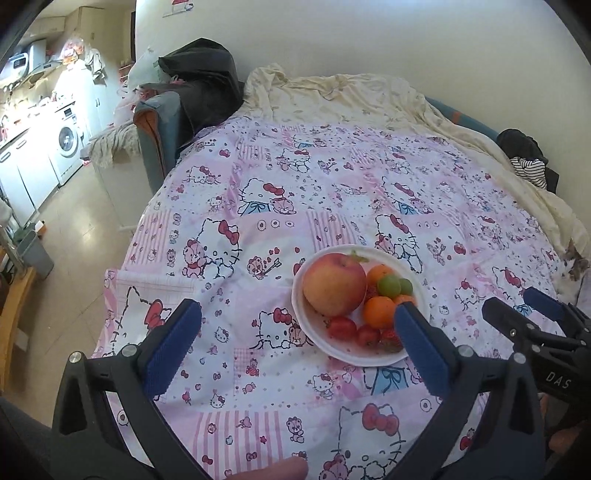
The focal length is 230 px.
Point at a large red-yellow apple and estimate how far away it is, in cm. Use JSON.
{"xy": [333, 284], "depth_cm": 25.0}
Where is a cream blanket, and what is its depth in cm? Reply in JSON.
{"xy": [384, 102], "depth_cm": 121.0}
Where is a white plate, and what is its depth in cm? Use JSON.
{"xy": [310, 320], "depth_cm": 26.6}
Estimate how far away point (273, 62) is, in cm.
120.4
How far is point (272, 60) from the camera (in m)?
1.190
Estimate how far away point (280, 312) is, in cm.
27.0
